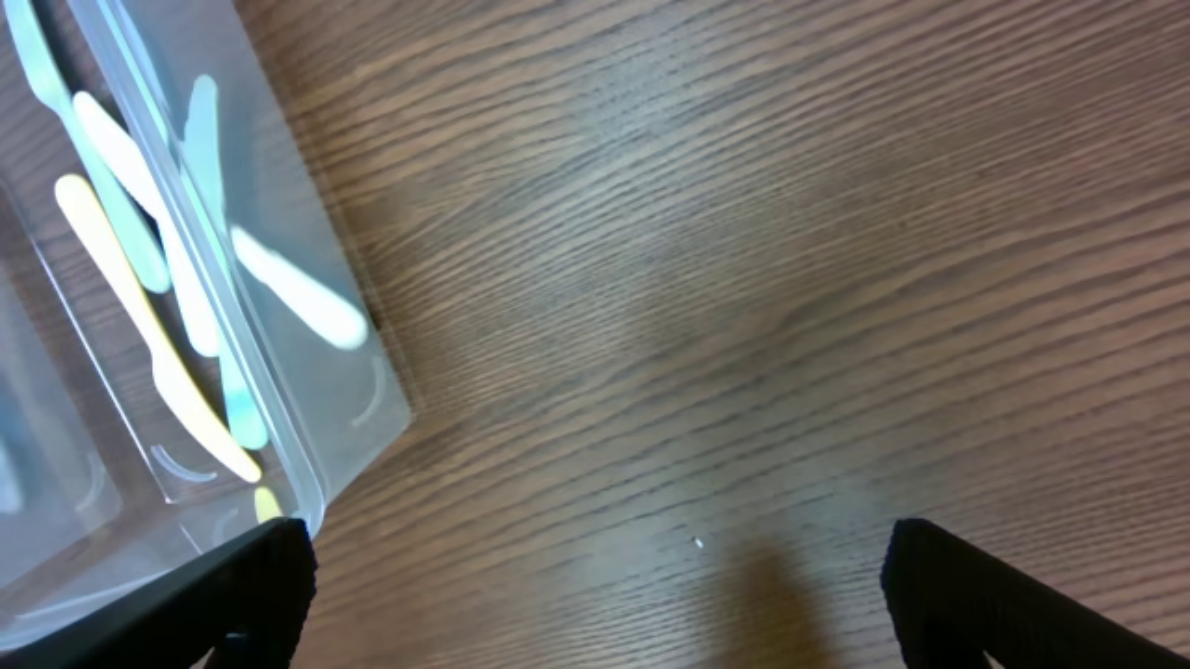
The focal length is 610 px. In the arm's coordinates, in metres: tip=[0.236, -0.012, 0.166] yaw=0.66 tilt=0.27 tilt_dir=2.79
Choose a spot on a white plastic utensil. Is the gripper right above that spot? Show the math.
White plastic utensil: pixel (188, 406)
Where the gripper would land: (650, 332)
Gap right in the image ≈ -0.232 m
Gap up in the image ≈ -0.044 m
Image right, in the arm's axes = (cos(yaw), sin(yaw)) = (cos(0.66), sin(0.66)) = (0.790, 0.613)
Image up, in the arm's axes = (-sin(yaw), cos(yaw)) = (-0.613, 0.790)
Move = gap right * image right + gap up * image up = -0.232 * (0.790, 0.613) + (-0.044) * (-0.613, 0.790) = (-0.156, -0.177) m
Target = tip + move = (0.236, -0.012) + (-0.156, -0.177) = (0.080, -0.189) m
Length of the move = sqrt((-0.156)^2 + (-0.177)^2) = 0.236 m
Lined up (within 0.02 m)? 0.236 >= 0.02, so no
